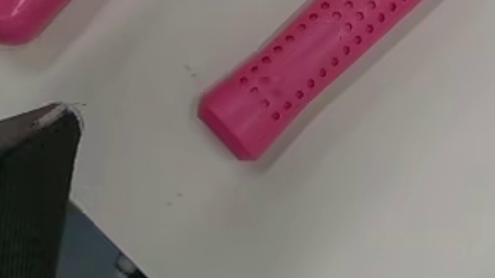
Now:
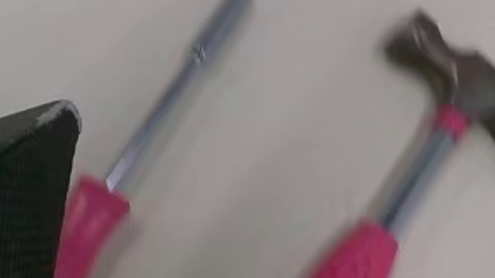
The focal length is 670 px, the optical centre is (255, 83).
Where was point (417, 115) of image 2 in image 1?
out of view
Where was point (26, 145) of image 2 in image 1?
on the gripper
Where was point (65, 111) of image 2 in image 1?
on the gripper
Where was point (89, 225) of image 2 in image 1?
out of view
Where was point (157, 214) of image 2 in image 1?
out of view
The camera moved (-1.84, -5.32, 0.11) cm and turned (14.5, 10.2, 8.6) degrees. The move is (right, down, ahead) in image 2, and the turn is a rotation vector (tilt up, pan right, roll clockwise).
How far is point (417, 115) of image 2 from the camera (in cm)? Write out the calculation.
In image 1: out of view, so can't triangulate
Depth by eye ≈ 23.6 cm
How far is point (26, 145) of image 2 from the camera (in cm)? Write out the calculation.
In image 1: it moves with the camera, so can't triangulate
Depth by eye ≈ 8.0 cm
